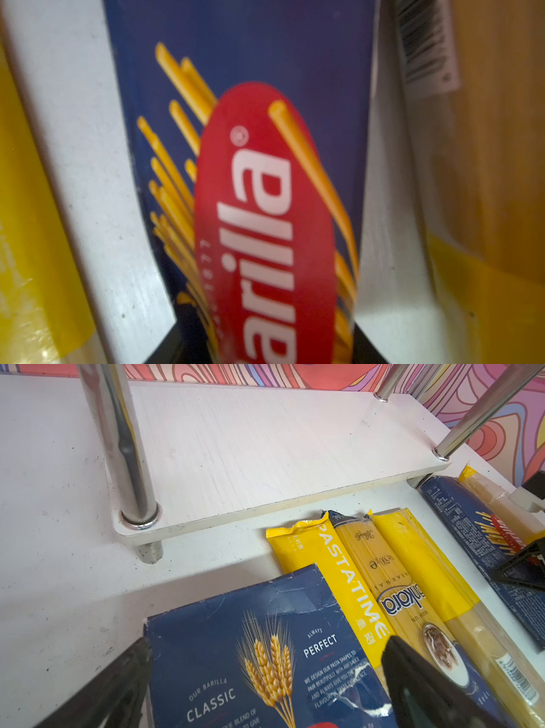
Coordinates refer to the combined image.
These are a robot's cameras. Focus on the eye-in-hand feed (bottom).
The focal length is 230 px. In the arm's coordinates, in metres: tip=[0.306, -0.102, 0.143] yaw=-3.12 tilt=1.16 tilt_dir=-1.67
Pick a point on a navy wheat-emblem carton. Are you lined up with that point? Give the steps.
Navy wheat-emblem carton: at (205, 647)
Where the gripper would land if it went straight down: (238, 678)
Gap right in the image ≈ -0.023 m
Gap up in the image ≈ 0.015 m
Image right, in the arm's axes = (cos(yaw), sin(yaw)) = (cos(-3.12), sin(-3.12)) = (-1.000, -0.022)
Image up, in the arm's axes = (-sin(yaw), cos(yaw)) = (0.022, -1.000)
Move = gap right × image right + gap up × image up = -0.023 × (-1.000, -0.022) + 0.015 × (0.022, -1.000) = (0.023, -0.014) m
Target = tip + move = (0.306, -0.102) + (0.023, -0.014) = (0.329, -0.116) m
Distance to move = √(0.023² + (-0.014)²) = 0.027 m
Lined up (within 0.02 m)? 0.027 ≥ 0.02, so no
